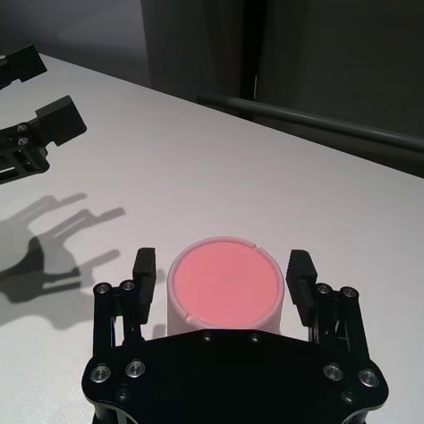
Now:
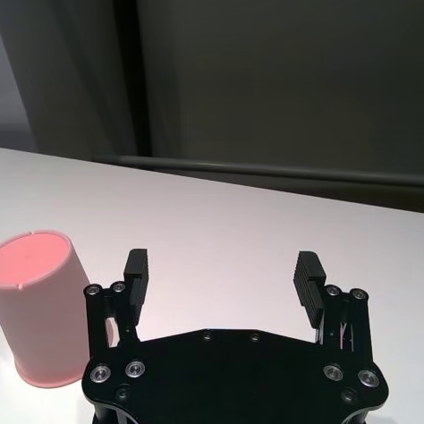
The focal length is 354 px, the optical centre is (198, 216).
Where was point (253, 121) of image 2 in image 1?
[392, 72]
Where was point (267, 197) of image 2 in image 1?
out of view
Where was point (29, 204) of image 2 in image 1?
[155, 157]
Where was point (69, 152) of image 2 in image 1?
[179, 86]
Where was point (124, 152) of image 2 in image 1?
[229, 89]
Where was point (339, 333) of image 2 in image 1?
on the gripper
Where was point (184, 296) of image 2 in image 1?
hidden
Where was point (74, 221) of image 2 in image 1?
[208, 189]
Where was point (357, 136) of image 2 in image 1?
out of view
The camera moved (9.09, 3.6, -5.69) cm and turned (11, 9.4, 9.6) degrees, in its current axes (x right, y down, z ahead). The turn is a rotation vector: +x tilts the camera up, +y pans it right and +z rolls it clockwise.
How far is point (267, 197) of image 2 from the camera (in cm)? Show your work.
Same point in image 1: out of view, so can't triangulate
Depth by eye ≈ 40.2 cm
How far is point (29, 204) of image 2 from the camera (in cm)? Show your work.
Same point in image 1: (155, 157)
Lens distortion: small
With the camera's turn undone = (155, 157) rotated by (-11, -9.4, -9.6) degrees = (91, 238)
Shift in x = 91 - 29 = 62 px
Pixels from centre = 91 - 198 = -107 px
Depth = (focal length · move right - pixels from centre · move ahead) / shift = (354 · 9.09 - (-107) · (-5.69)) / 62 = (3217.86 - 608.83) / 62 = 2609.03 / 62 = 42.1 cm
